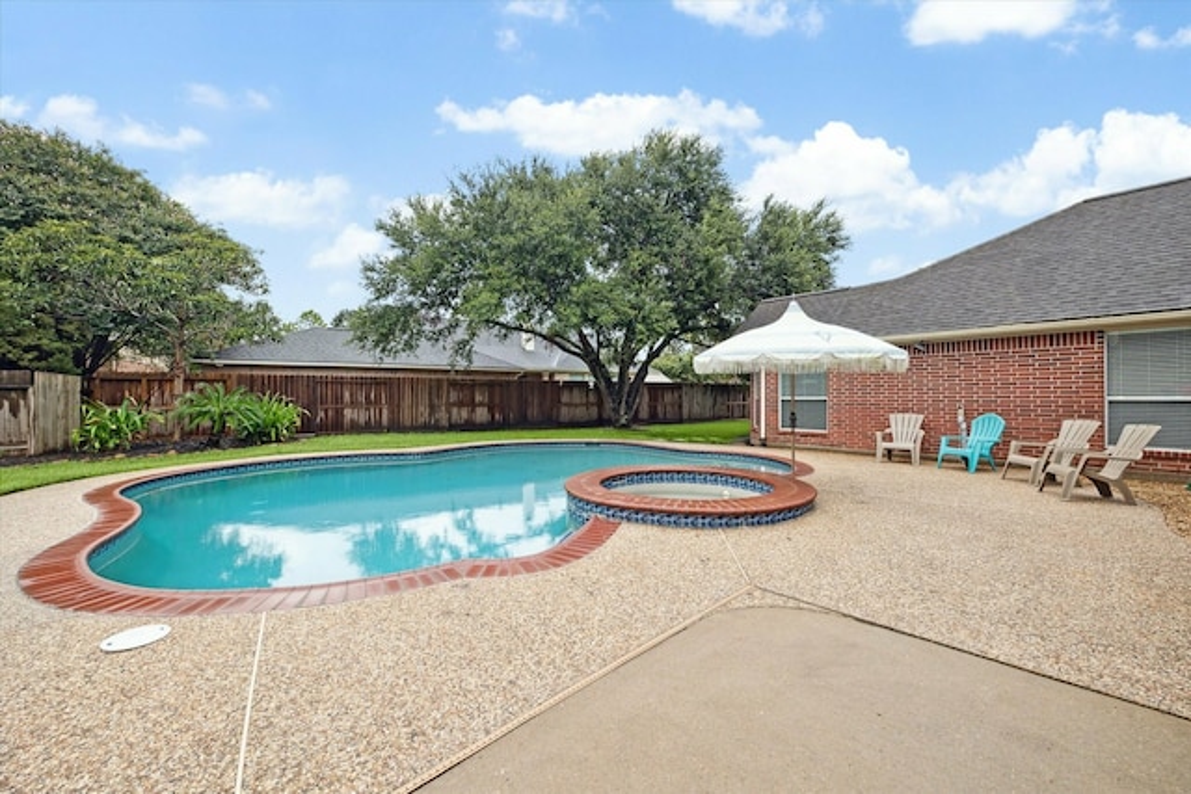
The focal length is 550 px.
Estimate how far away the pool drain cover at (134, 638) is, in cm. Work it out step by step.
Opposite edges: (99, 647), (171, 629)
Physical span ≈ 41.1 cm
Apparent span = √((171 - 99)² + (647 - 629)²) = 74 px
Distance from the camera = focal length × physical span / apparent span = 550 × 41.1 / 74 = 305.5 cm
